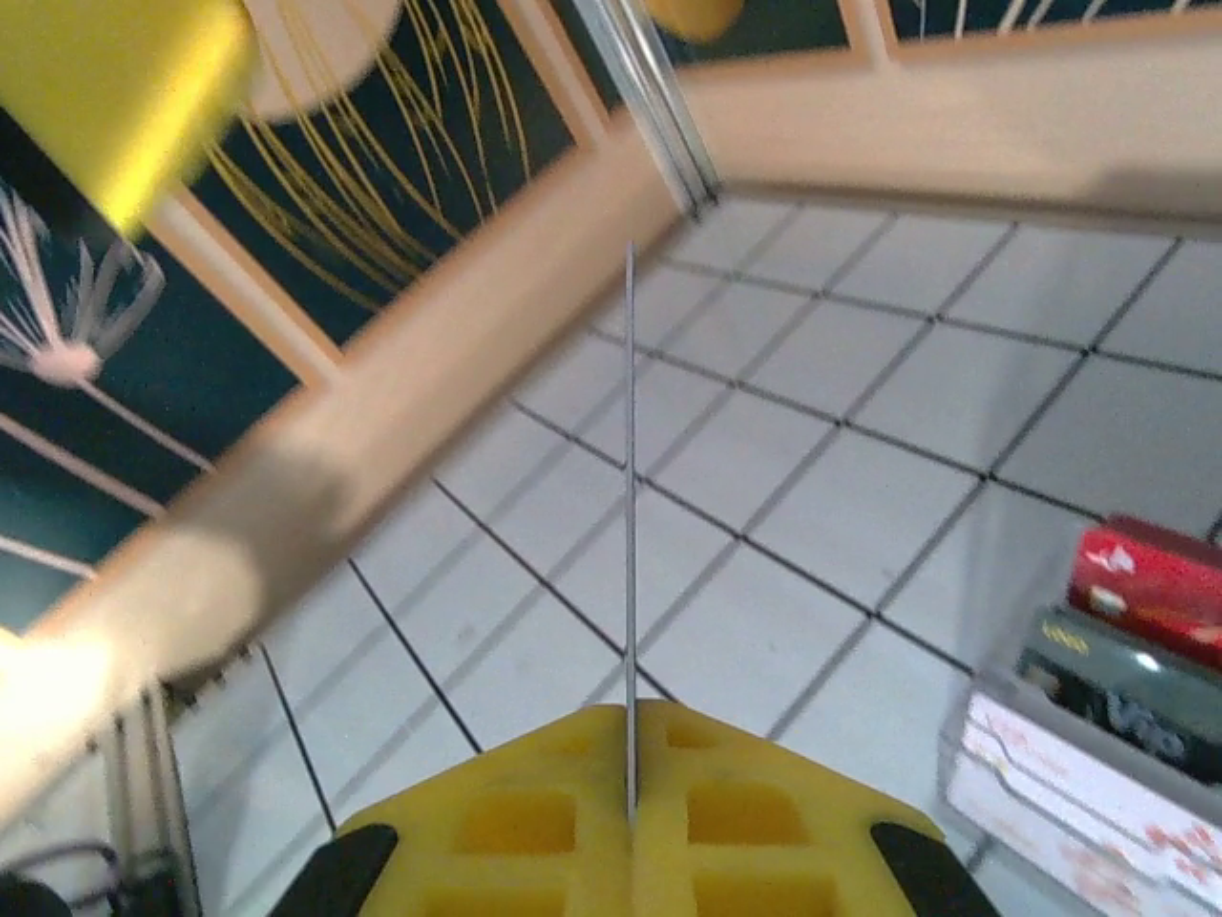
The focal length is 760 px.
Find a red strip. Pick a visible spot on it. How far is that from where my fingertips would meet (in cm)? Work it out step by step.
Where the fingertips would meet: at (627, 744), depth ≈ 9.3 cm
Red strip: at (1142, 570), depth ≈ 26.8 cm
Ahead = object depth - fingertip depth = 26.8 - 9.3 = 17.5 cm
Right of the fingertips ≈ 18.9 cm
Down from the fingertips ≈ 0.3 cm
Total distance = √(ahead² + right² + down²) = √(17.5² + 18.9² + 0.3²) = 25.8 cm
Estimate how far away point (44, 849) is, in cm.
60.4
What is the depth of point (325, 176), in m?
0.627
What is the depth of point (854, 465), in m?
0.454
